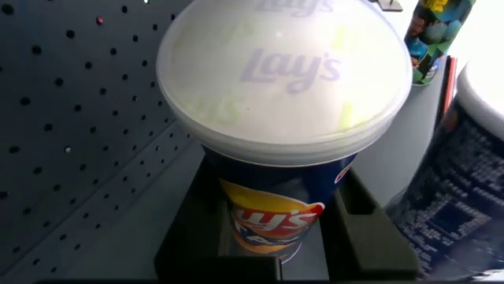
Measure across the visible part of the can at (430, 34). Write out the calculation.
Physical size ≈ 6.6 cm
Opposite edges: (410, 22), (450, 45)
Size in pixels = √((450 - 410)² + (45 - 22)²) = 46 px
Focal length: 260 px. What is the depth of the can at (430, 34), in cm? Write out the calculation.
Depth = focal length · physical size / size in pixels = 260 · 6.6 / 46 = 37.3 cm
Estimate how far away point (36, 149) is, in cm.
21.4
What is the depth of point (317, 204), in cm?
7.9
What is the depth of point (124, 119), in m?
0.28
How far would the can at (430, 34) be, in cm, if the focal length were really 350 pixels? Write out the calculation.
Depth = focal length · physical size / size in pixels = 350 · 6.6 / 46 = 50.2 cm
